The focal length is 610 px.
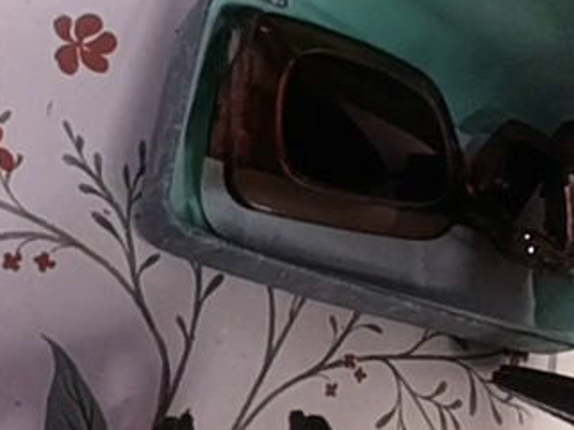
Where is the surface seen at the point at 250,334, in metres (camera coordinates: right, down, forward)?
(-0.008, 0.027, 0.138)

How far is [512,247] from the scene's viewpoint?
6.96 inches

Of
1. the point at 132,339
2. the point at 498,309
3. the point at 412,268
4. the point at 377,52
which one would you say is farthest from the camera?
the point at 498,309

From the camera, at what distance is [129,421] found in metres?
0.115

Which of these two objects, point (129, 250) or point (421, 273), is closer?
point (129, 250)

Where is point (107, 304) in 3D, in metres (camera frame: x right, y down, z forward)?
(-0.036, 0.019, 0.119)

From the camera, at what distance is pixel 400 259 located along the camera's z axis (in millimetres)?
168

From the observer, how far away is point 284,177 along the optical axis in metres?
0.123

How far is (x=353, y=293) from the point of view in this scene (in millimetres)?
144

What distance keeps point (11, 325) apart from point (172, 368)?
3.5cm

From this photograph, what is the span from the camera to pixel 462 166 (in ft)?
0.510

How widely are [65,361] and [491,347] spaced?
135 millimetres

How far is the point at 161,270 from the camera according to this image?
128 mm

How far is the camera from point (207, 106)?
4.90 inches

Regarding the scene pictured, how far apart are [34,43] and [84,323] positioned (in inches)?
2.41

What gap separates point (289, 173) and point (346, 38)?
0.123ft

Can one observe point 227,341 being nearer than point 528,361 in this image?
Yes

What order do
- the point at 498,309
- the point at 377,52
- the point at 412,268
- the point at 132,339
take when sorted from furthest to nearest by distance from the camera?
1. the point at 498,309
2. the point at 412,268
3. the point at 377,52
4. the point at 132,339

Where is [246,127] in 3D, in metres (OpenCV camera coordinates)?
(-0.008, -0.017, 0.121)

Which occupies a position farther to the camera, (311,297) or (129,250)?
(311,297)

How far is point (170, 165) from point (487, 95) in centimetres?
11.4

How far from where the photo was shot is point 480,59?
17.2cm
